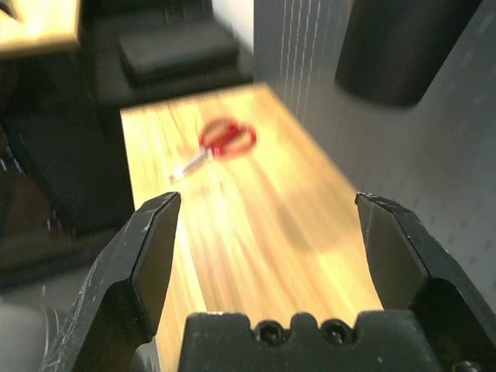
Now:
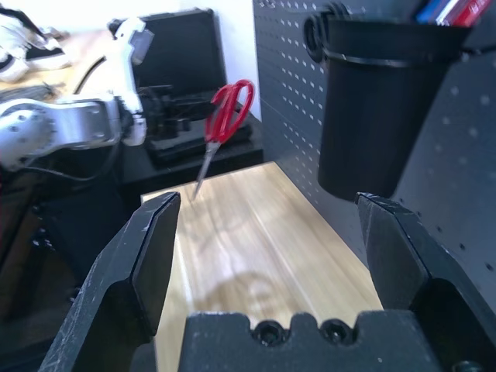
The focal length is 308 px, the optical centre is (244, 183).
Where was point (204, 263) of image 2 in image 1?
[193, 182]
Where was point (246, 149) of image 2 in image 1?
[233, 73]
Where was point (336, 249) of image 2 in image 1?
[329, 173]
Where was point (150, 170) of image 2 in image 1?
[127, 88]
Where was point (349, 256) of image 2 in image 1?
[342, 180]
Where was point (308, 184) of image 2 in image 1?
[302, 106]
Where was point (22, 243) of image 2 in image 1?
out of view
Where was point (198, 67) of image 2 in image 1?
out of view
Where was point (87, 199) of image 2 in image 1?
[58, 117]
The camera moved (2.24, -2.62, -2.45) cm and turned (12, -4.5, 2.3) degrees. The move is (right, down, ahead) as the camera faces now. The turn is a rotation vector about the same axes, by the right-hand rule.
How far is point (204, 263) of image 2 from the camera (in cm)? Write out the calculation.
Match in image 1: (193, 182)
Lens distortion: small
With the camera's turn undone = (193, 182) rotated by (-12, 4.5, -2.3) degrees = (218, 249)
Disparity in x = 218 - 204 = 14 px
Pixels from centre = 218 - 244 = -26 px
Depth = (focal length * move right - pixels from centre * move ahead) / disparity = (308 * 2.24 - (-26) * (-2.45)) / 14 = (689.92 - 63.7) / 14 = 626.22 / 14 = 44.7 cm
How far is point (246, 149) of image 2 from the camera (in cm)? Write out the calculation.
Match in image 1: (233, 73)
Lens distortion: small
With the camera's turn undone = (233, 73) rotated by (-12, 4.5, -2.3) degrees = (254, 142)
Disparity in x = 254 - 246 = 8 px, too small to triangulate
Depth by eye ≈ 98.1 cm
